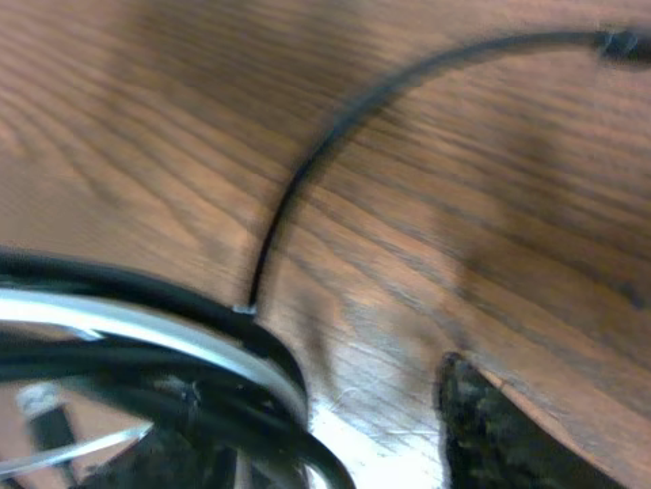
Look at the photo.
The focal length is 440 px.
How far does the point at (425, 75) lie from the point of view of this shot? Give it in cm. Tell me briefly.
Depth: 18.9 cm.

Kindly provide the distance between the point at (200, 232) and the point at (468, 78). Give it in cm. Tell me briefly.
Looks like 14.3 cm.

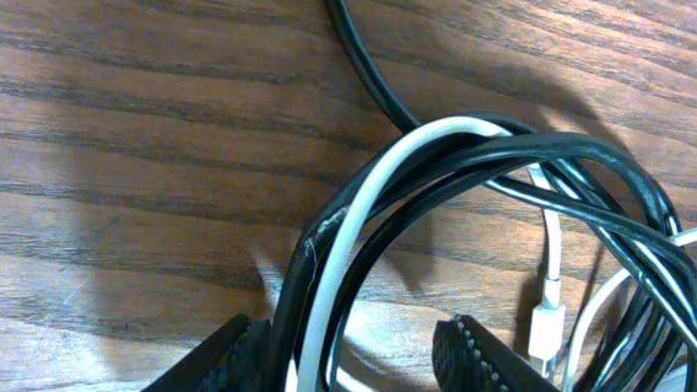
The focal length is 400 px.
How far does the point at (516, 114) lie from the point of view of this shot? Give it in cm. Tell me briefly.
Depth: 10.5 cm.

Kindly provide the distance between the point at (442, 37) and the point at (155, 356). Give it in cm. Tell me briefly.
Looks like 10.3 cm.

